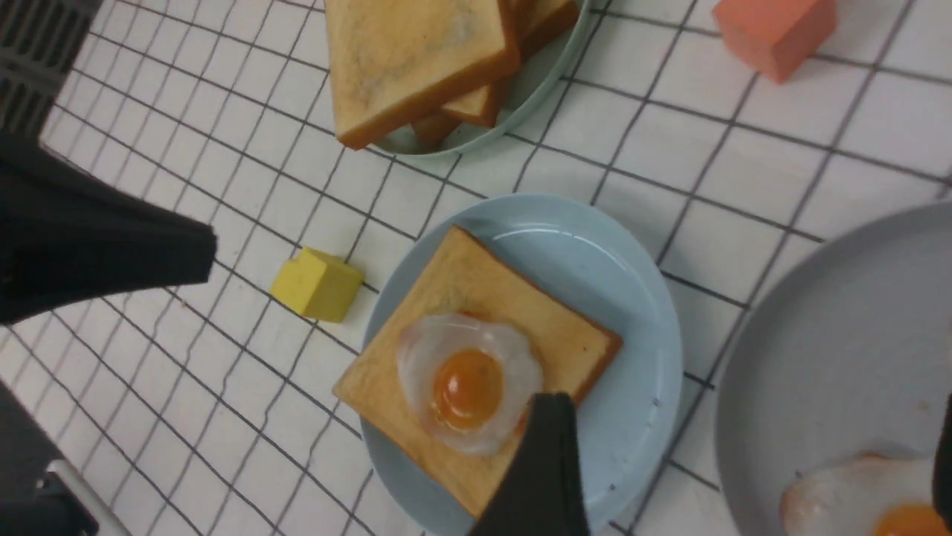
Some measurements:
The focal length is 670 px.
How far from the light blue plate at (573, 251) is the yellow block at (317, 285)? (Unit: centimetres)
15.7

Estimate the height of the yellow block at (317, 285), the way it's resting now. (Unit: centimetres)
3.5

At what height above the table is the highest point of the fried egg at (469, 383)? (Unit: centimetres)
3.4

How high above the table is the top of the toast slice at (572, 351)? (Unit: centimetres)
3.5

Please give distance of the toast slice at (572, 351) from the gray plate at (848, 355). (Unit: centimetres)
11.8

